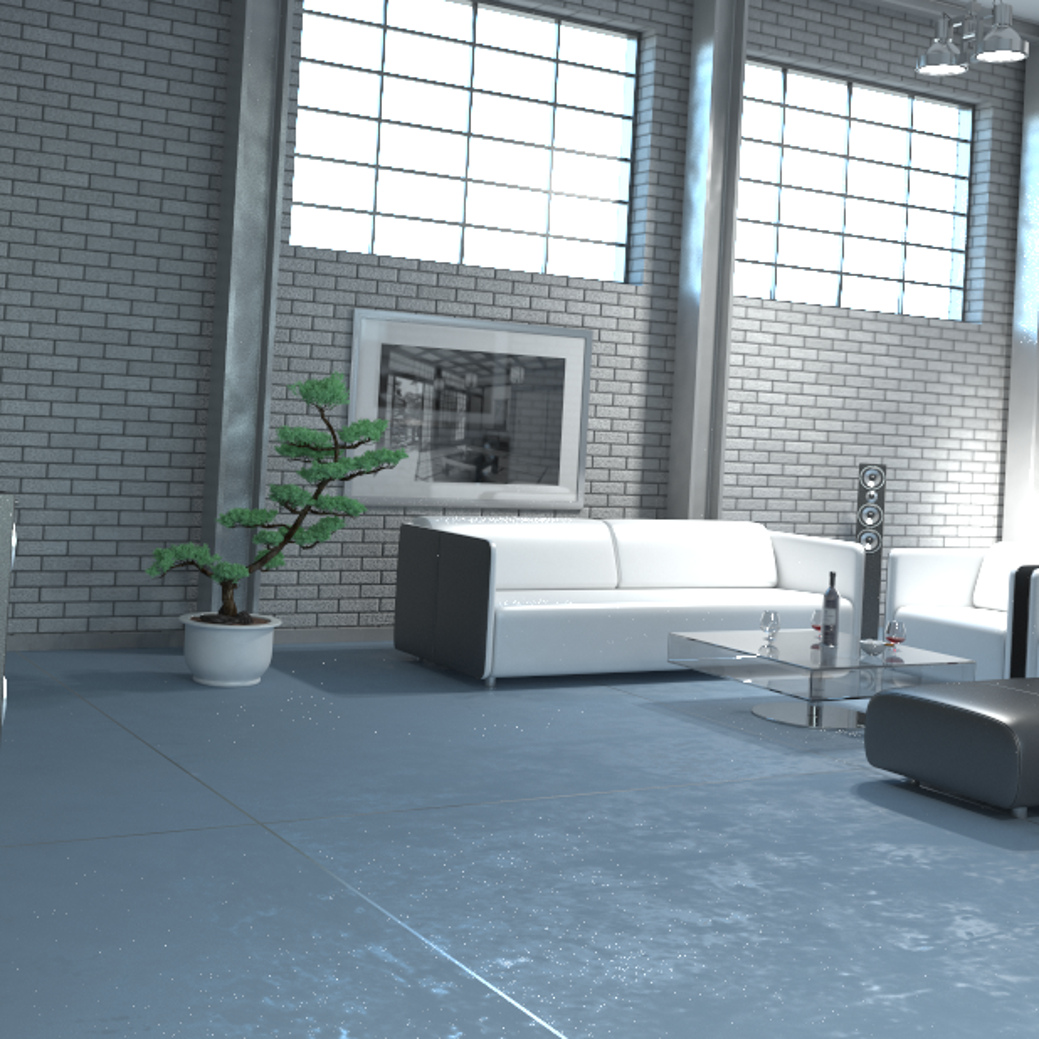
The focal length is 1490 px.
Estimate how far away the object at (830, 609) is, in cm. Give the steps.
Opposite edges: (831, 572), (828, 646)
Actual span ≈ 31.8 cm
Span in the image = sqrt((831 - 828)^2 + (646 - 572)^2) = 74 px
Distance from the camera = focal length * actual span / span in the image = 1490 * 31.8 / 74 = 640.3 cm
